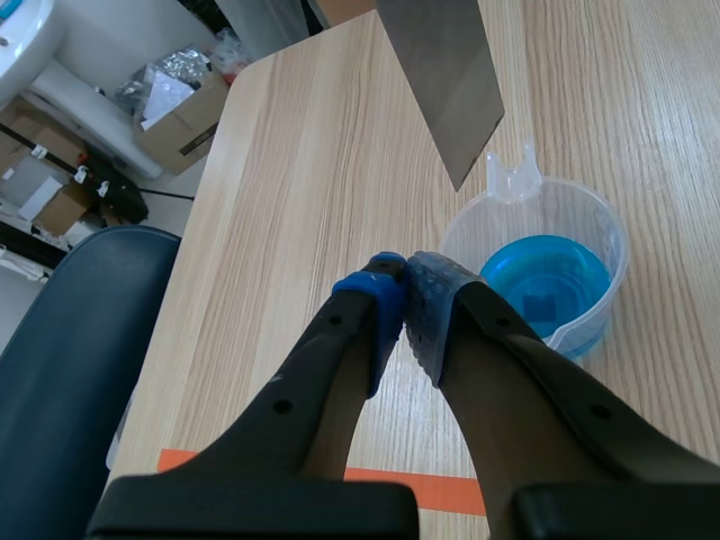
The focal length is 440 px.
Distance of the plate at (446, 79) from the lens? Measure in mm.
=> 146 millimeters
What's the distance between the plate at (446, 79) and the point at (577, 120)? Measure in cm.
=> 24.8 centimeters
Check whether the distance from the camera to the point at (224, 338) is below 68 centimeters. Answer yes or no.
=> yes
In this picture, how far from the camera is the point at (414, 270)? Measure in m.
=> 0.123 meters
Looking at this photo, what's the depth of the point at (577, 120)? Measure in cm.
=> 34.3 centimeters
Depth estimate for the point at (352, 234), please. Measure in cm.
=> 40.0 centimeters
